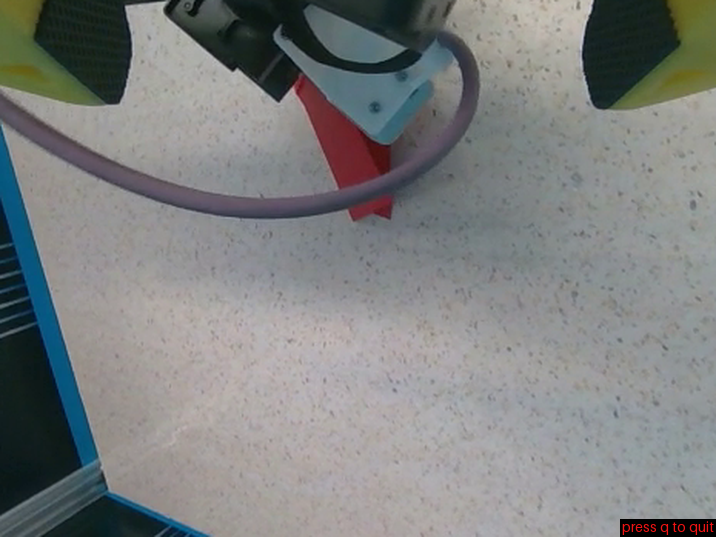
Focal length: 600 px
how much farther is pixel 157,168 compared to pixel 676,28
Approximately 19.4 inches.
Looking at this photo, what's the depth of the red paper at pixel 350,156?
Approximately 15.7 inches.
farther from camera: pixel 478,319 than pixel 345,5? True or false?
True.
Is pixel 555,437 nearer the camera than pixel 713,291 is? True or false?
False.
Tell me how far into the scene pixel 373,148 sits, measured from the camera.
Approximately 15.5 inches.
